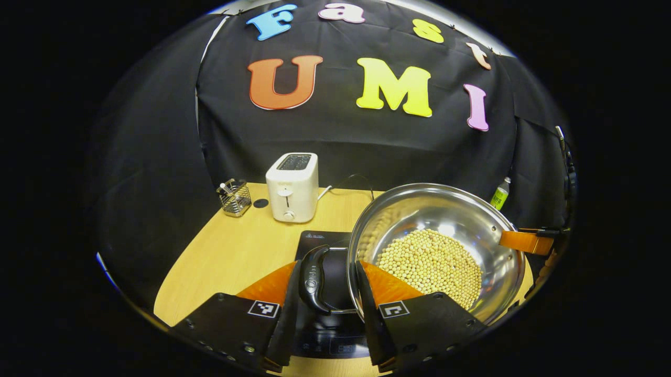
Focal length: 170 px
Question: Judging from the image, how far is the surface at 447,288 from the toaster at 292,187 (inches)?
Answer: They're about 14.9 inches apart.

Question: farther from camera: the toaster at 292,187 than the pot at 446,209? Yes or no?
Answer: yes

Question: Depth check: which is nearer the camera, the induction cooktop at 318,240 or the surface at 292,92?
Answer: Looks like the induction cooktop at 318,240.

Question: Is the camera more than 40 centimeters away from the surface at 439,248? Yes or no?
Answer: no

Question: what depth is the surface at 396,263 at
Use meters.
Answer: Close to 0.197 meters.

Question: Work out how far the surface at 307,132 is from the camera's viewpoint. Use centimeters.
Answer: 63.0 centimeters, roughly.

